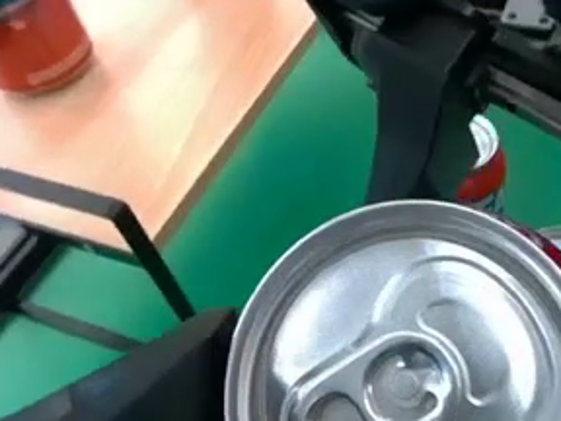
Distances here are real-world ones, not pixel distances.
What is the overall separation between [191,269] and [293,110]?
0.625ft

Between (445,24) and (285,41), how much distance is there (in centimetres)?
27.3

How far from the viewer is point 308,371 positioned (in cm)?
9.1

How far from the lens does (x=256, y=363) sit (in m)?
0.093

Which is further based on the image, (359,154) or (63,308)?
(359,154)

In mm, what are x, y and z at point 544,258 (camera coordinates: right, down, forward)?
(37, 7, 83)

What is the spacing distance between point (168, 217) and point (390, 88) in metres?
0.200

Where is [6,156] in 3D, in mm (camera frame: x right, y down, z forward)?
(-154, -30, 391)

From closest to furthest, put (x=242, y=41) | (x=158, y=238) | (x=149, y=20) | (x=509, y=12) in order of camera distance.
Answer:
(x=158, y=238), (x=242, y=41), (x=149, y=20), (x=509, y=12)

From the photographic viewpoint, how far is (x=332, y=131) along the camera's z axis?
57.3cm

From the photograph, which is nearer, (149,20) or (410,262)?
(410,262)

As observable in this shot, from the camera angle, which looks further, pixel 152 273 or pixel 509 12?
pixel 509 12

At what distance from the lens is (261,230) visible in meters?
0.513

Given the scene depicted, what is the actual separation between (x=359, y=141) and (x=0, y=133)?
10.98 inches

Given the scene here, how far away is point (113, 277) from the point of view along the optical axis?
51.6 centimetres

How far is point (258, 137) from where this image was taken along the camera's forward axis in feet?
1.932

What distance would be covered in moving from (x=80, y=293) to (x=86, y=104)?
16.7cm

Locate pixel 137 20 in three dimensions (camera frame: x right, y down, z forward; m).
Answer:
(-0.097, -0.132, 0.464)

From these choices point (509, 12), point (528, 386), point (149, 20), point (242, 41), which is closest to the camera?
point (528, 386)

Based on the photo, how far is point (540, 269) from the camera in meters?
0.083

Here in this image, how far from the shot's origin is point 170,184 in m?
0.349

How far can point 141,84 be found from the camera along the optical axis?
41.4cm

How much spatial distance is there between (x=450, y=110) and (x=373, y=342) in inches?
3.34
